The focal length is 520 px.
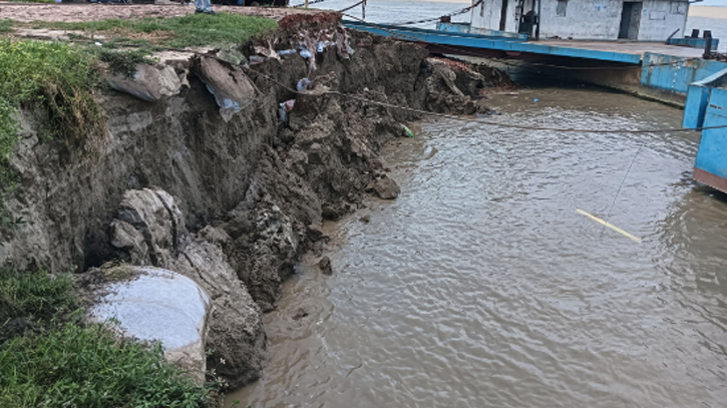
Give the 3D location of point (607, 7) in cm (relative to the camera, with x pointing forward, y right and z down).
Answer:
(2503, 1167, -941)

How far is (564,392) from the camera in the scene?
5.39 m

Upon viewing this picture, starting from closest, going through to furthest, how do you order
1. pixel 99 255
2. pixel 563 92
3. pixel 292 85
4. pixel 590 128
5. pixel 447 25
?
pixel 99 255 → pixel 292 85 → pixel 590 128 → pixel 563 92 → pixel 447 25

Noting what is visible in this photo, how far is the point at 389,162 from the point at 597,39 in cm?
1827

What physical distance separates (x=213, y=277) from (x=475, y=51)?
65.4 feet

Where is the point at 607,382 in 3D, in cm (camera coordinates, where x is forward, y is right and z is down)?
(554, 258, 189)

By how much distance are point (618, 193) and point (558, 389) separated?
251 inches

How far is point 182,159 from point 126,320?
325 centimetres

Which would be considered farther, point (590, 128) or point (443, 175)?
point (590, 128)

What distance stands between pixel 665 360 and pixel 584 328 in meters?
0.90

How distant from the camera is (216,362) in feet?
16.3

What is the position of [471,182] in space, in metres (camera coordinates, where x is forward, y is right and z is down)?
(10.96, 2.27, -0.44)

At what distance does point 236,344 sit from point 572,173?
29.4 ft

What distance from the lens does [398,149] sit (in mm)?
13172

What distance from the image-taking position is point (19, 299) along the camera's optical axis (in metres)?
3.41

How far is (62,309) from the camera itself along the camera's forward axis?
11.4 feet

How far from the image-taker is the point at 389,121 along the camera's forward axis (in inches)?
552

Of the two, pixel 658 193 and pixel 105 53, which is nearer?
pixel 105 53

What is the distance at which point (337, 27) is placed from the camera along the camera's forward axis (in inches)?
534

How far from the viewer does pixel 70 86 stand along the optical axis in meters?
4.51

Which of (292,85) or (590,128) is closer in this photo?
(292,85)

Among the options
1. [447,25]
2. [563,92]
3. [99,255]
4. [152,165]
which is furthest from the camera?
[447,25]

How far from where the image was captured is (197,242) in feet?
19.8
